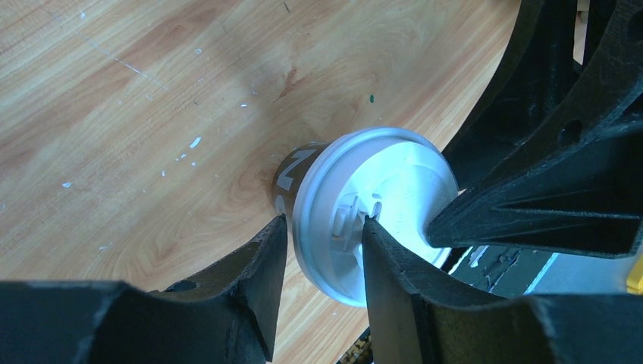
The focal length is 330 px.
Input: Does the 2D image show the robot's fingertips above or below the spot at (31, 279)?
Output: Above.
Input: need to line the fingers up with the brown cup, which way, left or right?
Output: Left.
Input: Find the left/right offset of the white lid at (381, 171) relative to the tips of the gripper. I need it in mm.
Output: Right by 25 mm.
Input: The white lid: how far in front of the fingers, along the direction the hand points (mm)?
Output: 14 mm.
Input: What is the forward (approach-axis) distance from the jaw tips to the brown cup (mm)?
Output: 51 mm.
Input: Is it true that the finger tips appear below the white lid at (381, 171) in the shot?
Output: Yes.
